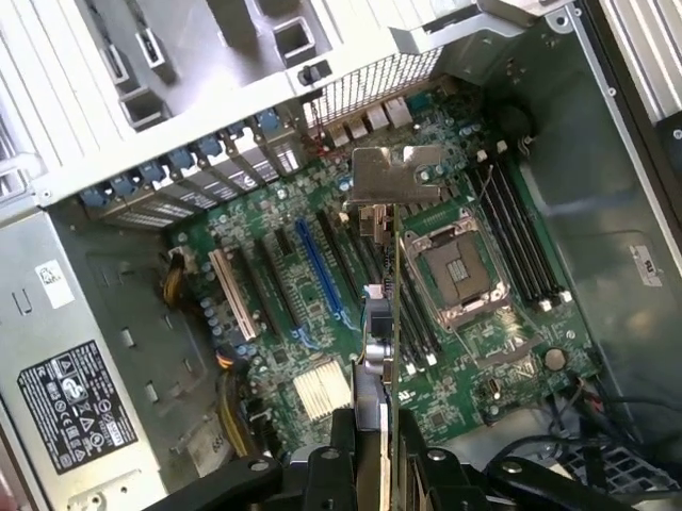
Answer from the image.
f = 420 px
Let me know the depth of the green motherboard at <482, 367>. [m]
About 0.384 m from the camera.
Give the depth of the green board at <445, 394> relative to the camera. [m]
It's about 0.384 m away.
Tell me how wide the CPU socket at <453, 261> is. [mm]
About 78 mm.
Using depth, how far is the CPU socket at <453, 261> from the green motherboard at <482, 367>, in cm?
Around 10.1 cm.
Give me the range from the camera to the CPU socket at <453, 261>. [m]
Its depth is about 0.387 m.
